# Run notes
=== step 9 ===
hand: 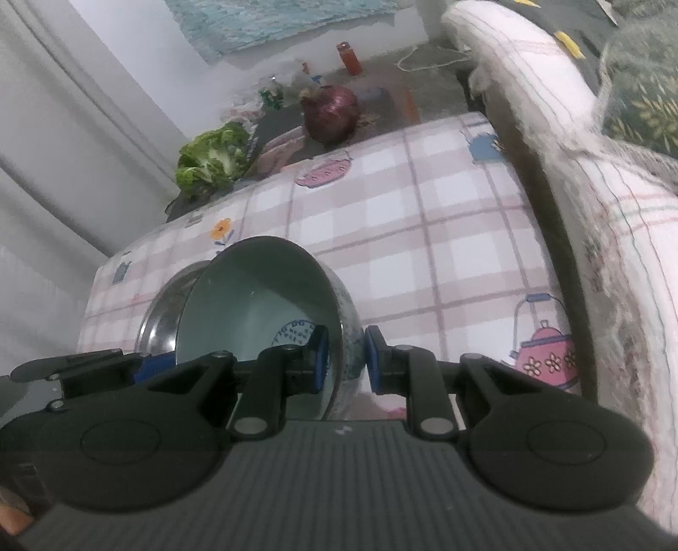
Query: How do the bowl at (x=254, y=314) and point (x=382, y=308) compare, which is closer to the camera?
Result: The bowl at (x=254, y=314).
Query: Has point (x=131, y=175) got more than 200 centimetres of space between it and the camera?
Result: No.
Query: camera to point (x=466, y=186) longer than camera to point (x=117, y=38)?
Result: No.
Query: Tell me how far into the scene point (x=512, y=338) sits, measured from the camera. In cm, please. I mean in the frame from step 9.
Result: 19.8 centimetres.
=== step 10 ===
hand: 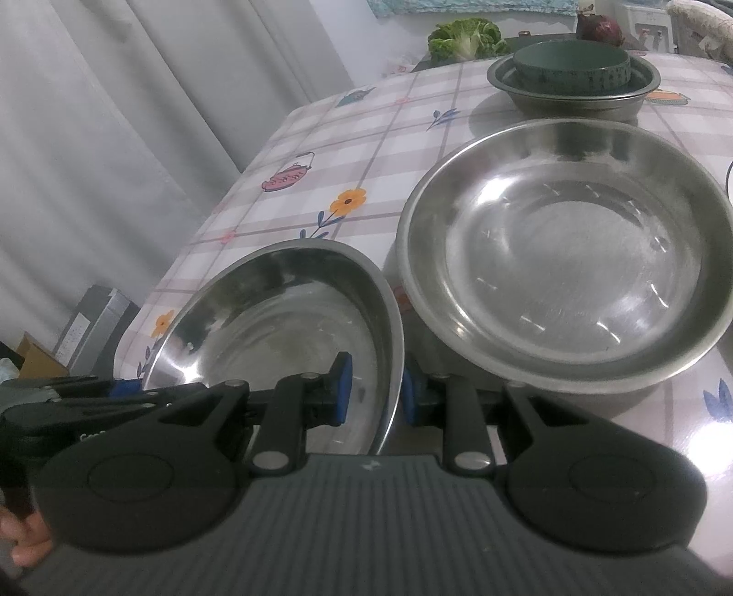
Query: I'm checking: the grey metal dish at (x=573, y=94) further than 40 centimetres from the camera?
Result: No.
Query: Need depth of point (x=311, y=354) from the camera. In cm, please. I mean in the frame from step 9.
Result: 10.1 centimetres.
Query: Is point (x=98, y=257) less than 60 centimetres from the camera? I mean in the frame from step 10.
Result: No.
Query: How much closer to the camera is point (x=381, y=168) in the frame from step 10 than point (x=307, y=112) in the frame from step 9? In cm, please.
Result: 15.1 centimetres.
